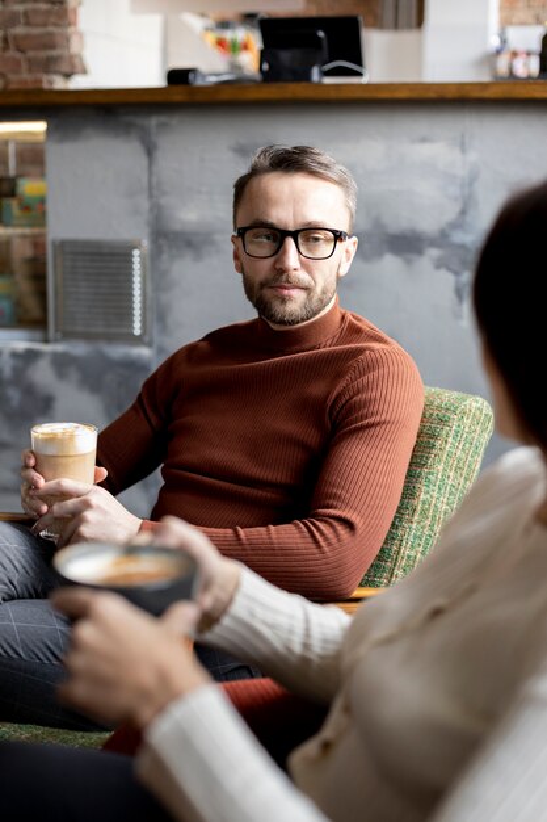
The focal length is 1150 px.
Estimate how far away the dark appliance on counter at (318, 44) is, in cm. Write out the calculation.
Edge pixels: (260, 50), (362, 47)
Real size ≈ 36.0 cm
Size in the image = √((362 − 260)² + (50 − 47)²) = 102 px
Distance from the camera = focal length × real size / size in the image = 1150 × 36.0 / 102 = 405.9 cm
